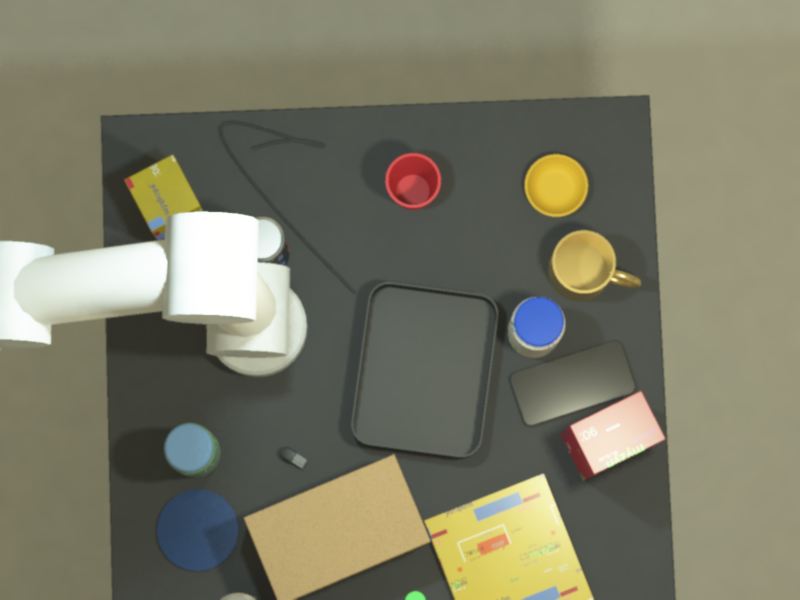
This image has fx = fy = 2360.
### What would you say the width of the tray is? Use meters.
about 0.16 m

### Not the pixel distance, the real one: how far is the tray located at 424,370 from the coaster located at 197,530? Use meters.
about 0.34 m

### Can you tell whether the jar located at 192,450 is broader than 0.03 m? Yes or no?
yes

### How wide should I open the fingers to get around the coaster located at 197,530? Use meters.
about 0.10 m

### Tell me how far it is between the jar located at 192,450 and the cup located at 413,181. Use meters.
about 0.44 m

